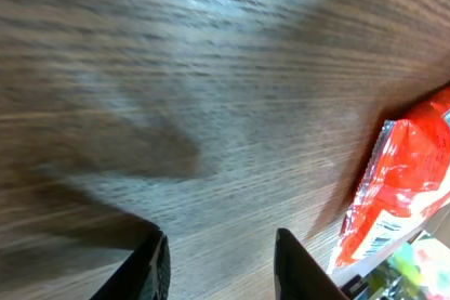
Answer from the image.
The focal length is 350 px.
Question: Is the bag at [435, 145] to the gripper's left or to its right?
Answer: Right.

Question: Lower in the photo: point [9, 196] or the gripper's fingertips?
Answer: The gripper's fingertips.

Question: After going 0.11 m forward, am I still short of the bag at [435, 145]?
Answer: Nope.

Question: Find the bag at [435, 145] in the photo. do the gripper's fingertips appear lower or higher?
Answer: Lower.

